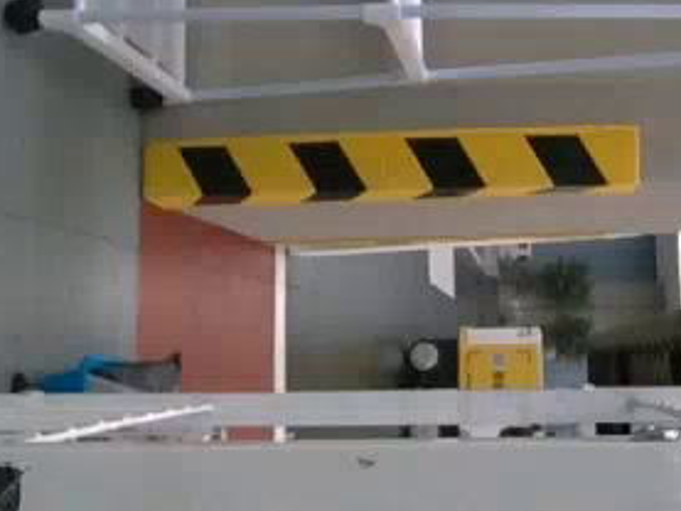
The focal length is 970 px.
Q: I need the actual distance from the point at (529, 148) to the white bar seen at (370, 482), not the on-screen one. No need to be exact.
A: It's about 4ft.
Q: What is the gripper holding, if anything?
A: Nothing that can be seen
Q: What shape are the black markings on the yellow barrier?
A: They are slanted parallelograms.
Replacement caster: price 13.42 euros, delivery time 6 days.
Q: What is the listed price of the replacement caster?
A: 13.42 euros
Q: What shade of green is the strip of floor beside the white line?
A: That strip of floor is not green; it is a reddish colour.
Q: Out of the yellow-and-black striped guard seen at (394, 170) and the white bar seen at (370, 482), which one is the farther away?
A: The farther one is the yellow-and-black striped guard.
